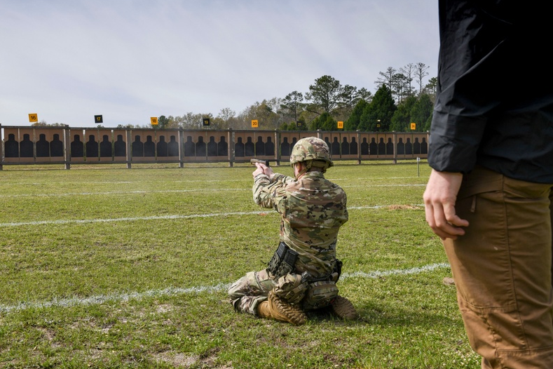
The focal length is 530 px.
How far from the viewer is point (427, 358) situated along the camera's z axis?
9.32 feet

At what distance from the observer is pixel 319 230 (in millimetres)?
3439

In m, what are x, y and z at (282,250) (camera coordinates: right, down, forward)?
(0.04, 0.43, 3.51)

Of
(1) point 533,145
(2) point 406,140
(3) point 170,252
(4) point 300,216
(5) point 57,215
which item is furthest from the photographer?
(2) point 406,140

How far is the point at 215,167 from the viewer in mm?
26756

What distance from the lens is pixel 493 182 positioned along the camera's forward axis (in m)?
1.44

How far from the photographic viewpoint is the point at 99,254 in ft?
18.0

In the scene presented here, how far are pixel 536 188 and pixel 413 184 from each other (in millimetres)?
13860

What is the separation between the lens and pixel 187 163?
96.9ft

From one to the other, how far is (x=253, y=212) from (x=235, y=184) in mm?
6150

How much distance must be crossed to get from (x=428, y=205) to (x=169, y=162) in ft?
89.1

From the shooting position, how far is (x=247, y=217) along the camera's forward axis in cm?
829

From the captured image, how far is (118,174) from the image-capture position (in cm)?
2048

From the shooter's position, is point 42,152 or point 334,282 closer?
point 334,282

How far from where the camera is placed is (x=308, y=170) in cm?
351

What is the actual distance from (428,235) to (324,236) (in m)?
3.56

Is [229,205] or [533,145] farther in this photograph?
[229,205]

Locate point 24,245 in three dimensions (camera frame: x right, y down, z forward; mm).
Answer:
(-2771, 673, 5834)

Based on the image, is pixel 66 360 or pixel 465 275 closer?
pixel 465 275

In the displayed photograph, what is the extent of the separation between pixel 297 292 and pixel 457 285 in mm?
1912

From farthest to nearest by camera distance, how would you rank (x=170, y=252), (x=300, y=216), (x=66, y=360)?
(x=170, y=252) → (x=300, y=216) → (x=66, y=360)

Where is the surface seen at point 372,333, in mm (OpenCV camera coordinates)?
(578, 896, 3231)

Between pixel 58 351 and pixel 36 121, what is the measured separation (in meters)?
28.4
